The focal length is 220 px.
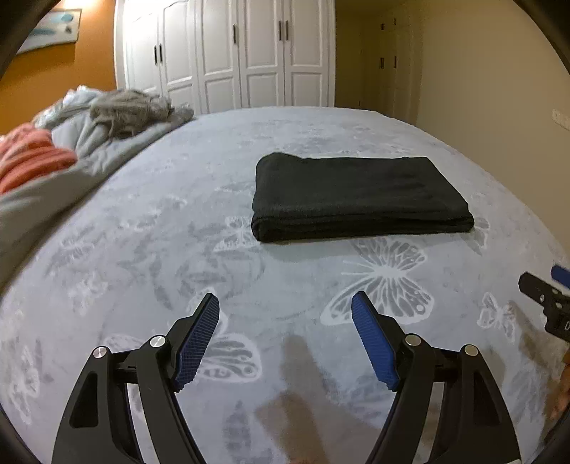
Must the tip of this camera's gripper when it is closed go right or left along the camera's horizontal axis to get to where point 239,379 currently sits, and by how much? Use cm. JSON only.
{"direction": "left", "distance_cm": 3.3}

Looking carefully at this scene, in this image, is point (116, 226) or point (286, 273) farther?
point (116, 226)

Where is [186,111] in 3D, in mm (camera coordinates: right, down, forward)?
(-607, -781, 1074)

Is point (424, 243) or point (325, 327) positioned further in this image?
point (424, 243)

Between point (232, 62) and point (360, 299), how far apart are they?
7.375 feet

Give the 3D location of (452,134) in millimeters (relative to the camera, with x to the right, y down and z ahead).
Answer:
(1706, -1088, 1591)

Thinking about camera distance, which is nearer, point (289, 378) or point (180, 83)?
point (289, 378)

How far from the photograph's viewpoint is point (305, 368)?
0.14 meters

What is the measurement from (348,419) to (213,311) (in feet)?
0.37

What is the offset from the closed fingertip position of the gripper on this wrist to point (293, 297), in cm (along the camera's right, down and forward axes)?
(0.6, 1.5, 5.6)

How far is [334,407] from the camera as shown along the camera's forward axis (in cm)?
11.3

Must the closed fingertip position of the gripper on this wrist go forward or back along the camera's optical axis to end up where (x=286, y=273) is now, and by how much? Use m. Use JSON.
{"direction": "forward", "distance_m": 0.077}

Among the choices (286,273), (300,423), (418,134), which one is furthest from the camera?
(418,134)

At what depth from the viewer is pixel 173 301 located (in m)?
0.18

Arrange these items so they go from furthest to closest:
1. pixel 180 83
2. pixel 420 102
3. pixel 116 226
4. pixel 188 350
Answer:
pixel 420 102, pixel 180 83, pixel 116 226, pixel 188 350

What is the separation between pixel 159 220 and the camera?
0.951 feet

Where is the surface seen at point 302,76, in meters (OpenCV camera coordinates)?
(0.144, -1.512, 1.626)

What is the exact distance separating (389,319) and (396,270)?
0.14 meters

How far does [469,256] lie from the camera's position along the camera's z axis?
0.21 meters

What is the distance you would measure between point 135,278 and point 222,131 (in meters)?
0.71

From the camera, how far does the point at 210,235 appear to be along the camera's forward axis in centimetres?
25.7

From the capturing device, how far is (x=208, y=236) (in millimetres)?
255

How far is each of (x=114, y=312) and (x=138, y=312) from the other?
1.33 inches

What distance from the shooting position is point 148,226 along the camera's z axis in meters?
0.28

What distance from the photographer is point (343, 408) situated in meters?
0.11

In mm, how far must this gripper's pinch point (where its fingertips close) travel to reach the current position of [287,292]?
61

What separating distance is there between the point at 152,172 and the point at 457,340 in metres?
0.65
